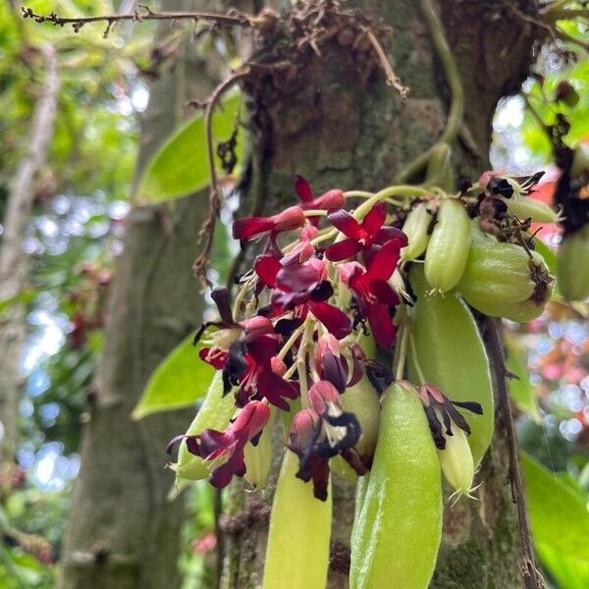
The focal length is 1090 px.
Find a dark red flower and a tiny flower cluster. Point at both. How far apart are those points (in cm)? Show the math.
Dark red flower: pixel (324, 437), depth ~ 28.5 cm
Tiny flower cluster: pixel (302, 333), depth ~ 31.1 cm
Gap in the image plane ~ 2.7 cm
Depth gap = 31.1 - 28.5 = 2.6 cm
Total distance = sqrt(gap in the image plane**2 + depth gap**2) = sqrt(2.7**2 + 2.6**2) = 3.7 cm
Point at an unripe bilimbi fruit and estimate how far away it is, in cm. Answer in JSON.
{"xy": [452, 355], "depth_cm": 32.8}
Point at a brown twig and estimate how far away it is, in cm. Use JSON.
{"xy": [142, 16], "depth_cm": 39.9}
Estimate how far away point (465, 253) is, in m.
0.325
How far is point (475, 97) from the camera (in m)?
0.447
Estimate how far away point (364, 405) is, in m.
0.308
